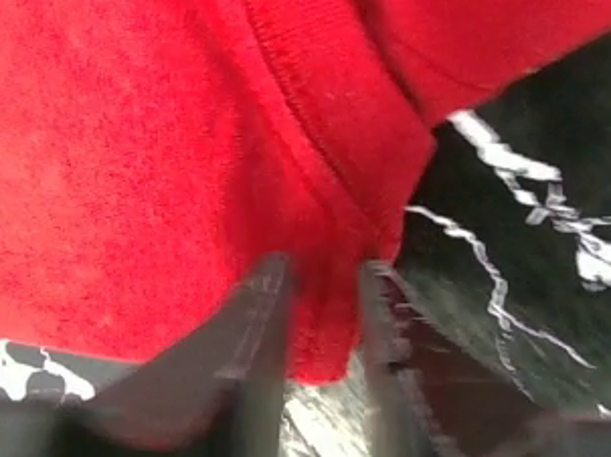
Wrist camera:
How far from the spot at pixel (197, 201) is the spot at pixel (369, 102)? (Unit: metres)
about 0.035 metres

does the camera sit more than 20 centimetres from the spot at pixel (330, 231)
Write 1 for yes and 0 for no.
0

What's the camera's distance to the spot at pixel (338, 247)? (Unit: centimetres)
about 14.8 centimetres

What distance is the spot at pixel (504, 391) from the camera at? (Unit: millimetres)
about 88 millimetres

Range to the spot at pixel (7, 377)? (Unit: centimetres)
about 21.1 centimetres

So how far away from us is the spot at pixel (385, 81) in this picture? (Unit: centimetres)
about 12.9 centimetres

